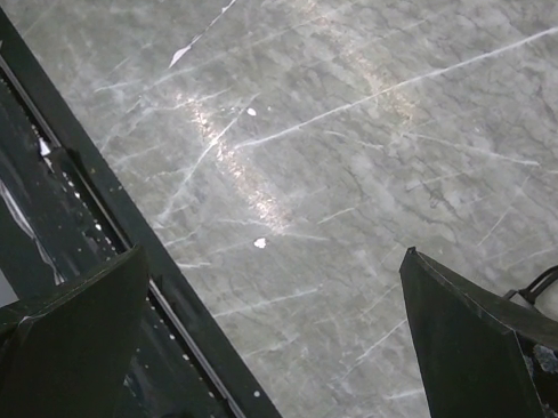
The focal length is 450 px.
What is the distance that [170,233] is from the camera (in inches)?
15.31

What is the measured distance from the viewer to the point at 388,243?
33.0 cm

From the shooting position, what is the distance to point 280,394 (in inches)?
13.95

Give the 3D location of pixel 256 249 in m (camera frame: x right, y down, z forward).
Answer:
(-0.018, 0.033, 0.363)

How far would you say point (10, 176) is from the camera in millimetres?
443

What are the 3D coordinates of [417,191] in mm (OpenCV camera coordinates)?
(101, -13, 324)

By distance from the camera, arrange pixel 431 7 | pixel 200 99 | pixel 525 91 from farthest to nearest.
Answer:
pixel 200 99, pixel 431 7, pixel 525 91

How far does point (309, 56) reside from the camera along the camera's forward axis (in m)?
0.35

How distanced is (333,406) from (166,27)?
0.34m

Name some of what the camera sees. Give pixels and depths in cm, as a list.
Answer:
- black rail (87, 220): 41.6 cm

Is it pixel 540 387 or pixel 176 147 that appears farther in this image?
pixel 176 147

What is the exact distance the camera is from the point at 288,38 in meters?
0.36

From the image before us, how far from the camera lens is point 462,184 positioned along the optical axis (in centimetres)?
31.4

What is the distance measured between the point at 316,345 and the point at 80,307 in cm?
26.6

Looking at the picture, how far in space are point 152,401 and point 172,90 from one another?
0.27 metres

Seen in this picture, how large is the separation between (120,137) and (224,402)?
0.25m

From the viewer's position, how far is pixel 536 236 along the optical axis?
0.979 ft

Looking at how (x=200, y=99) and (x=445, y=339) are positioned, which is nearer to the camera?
(x=445, y=339)
